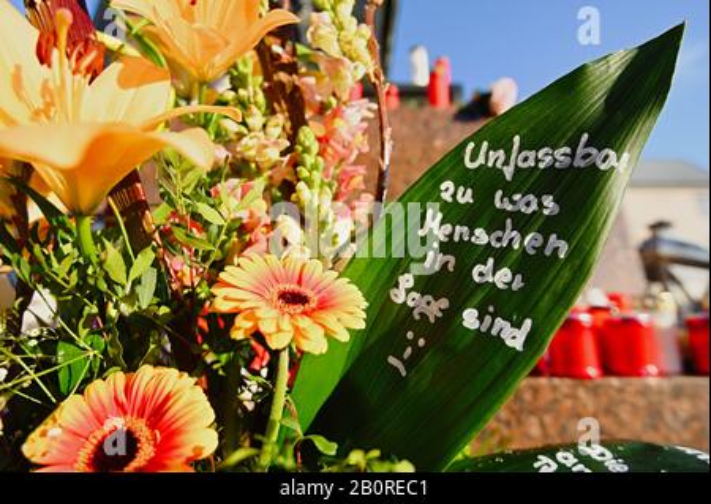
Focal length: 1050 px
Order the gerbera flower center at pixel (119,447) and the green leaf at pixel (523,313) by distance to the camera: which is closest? the gerbera flower center
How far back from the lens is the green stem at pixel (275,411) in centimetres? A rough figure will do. about 48 cm
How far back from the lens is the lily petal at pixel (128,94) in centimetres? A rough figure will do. about 50 cm
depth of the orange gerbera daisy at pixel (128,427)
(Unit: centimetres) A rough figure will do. about 45 cm
